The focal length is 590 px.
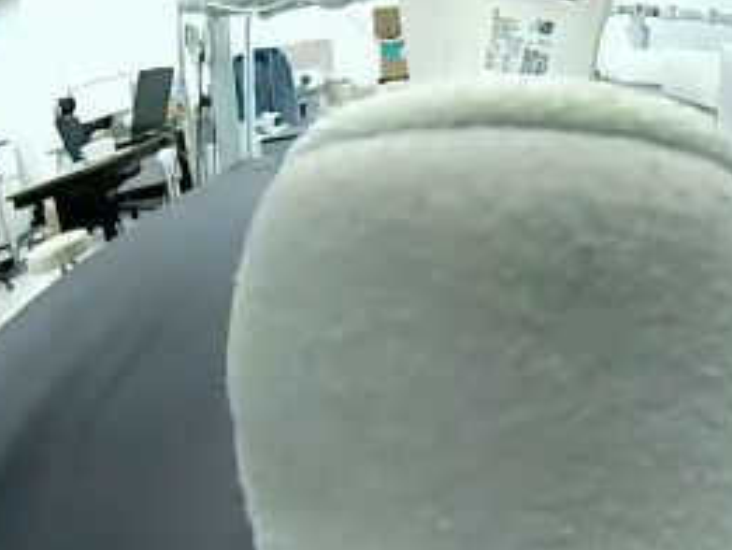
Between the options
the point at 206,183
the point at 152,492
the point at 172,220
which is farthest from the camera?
the point at 206,183

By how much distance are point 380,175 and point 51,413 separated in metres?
0.273

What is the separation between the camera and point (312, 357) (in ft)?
0.188

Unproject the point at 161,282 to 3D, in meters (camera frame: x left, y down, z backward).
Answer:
(0.152, 0.000, -0.418)

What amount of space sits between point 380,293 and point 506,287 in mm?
12

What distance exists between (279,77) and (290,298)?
379.9 centimetres

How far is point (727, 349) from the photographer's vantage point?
0.045 meters

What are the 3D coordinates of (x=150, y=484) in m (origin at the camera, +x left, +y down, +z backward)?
(0.084, 0.071, -0.199)

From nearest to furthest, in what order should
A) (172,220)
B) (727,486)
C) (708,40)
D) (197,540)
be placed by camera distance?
(727,486) → (197,540) → (172,220) → (708,40)

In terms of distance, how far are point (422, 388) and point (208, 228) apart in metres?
0.512

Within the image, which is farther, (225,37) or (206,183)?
(225,37)

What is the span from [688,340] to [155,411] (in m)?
0.243

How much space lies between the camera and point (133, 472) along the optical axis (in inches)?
8.18

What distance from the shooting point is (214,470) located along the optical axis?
20.1cm

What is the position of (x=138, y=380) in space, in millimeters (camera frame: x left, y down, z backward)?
(116, 47, -278)

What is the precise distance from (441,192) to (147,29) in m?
5.374

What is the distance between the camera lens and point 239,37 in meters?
2.010

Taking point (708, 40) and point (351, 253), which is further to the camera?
point (708, 40)

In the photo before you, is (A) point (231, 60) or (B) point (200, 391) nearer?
(B) point (200, 391)

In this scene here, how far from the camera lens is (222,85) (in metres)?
2.032

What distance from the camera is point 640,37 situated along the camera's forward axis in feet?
11.049

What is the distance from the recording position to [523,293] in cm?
4.9

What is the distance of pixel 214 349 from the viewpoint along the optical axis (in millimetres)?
294
